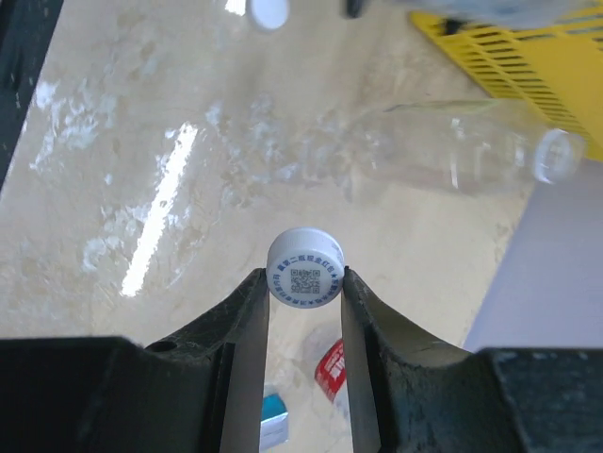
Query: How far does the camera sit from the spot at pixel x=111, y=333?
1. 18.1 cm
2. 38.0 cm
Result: 2
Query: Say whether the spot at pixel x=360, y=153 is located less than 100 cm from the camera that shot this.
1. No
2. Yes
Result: 2
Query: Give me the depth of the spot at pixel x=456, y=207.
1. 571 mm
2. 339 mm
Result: 1
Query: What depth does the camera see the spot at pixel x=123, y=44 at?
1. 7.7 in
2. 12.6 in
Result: 2
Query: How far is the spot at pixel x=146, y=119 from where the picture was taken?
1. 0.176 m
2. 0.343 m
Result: 2
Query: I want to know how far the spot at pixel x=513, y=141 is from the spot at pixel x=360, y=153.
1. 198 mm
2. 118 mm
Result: 1
